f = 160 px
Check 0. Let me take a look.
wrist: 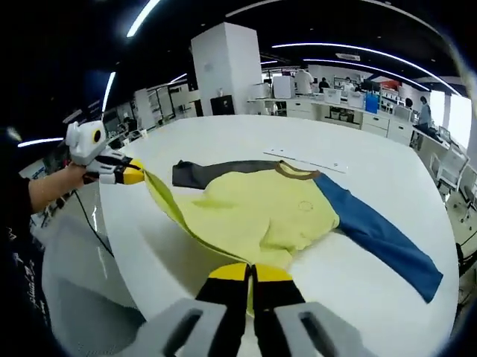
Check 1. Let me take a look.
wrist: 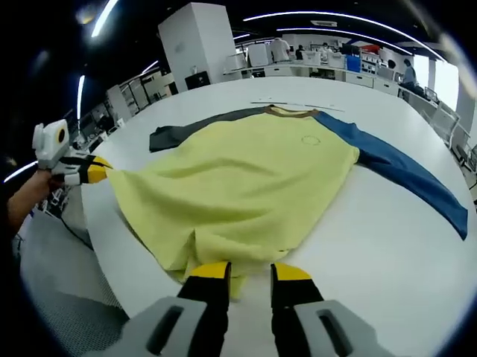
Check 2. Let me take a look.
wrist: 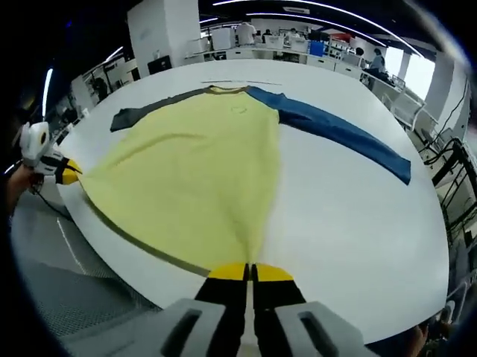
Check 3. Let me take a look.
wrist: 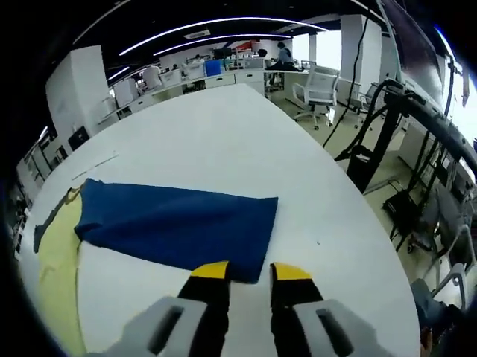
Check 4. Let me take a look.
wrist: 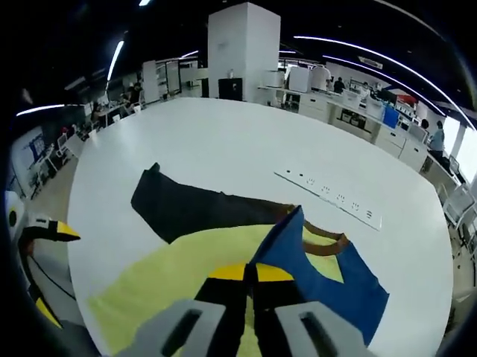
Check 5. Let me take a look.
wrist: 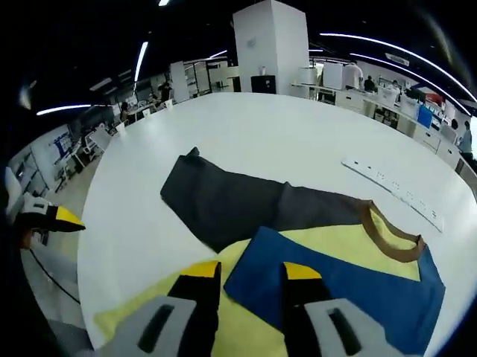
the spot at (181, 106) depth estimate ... 1.08 metres
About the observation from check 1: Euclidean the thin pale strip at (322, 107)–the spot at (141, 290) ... 0.53 metres
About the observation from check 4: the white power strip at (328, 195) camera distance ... 0.33 metres
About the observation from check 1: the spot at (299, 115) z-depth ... 0.32 metres
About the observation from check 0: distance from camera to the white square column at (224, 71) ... 2.22 metres
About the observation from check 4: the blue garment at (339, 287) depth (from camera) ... 0.17 metres
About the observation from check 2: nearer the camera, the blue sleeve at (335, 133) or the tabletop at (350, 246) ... the tabletop
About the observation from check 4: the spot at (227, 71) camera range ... 2.14 metres
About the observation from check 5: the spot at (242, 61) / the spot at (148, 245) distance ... 3.21 metres
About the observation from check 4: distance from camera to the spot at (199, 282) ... 0.19 metres
